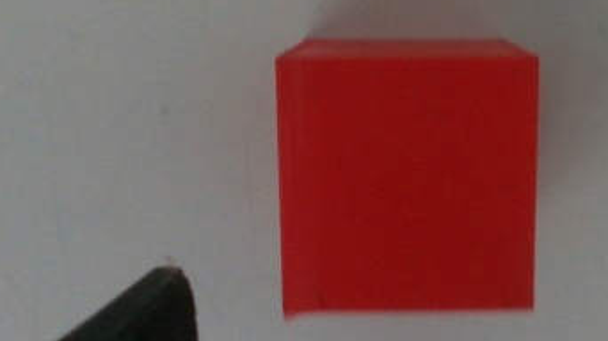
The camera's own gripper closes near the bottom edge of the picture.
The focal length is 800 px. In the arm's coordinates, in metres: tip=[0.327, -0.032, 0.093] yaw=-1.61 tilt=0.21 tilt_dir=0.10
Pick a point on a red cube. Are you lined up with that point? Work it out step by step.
Red cube: at (408, 178)
Spot straight below the gripper: (439, 258)
Gap right in the picture ≈ -0.006 m
Gap up in the picture ≈ 0.016 m
Picture right, in the arm's axes = (cos(yaw), sin(yaw)) = (cos(-1.61), sin(-1.61)) = (-0.039, -0.999)
Picture up, in the arm's axes = (-sin(yaw), cos(yaw)) = (0.999, -0.039)
Move = gap right × picture right + gap up × picture up = -0.006 × (-0.039, -0.999) + 0.016 × (0.999, -0.039) = (0.016, 0.005) m
New position = tip + move = (0.327, -0.032) + (0.016, 0.005) = (0.343, -0.027) m
Distance to move = √(0.016² + 0.005²) = 0.017 m
Lined up (within 0.02 m)? 0.017 < 0.02, so yes
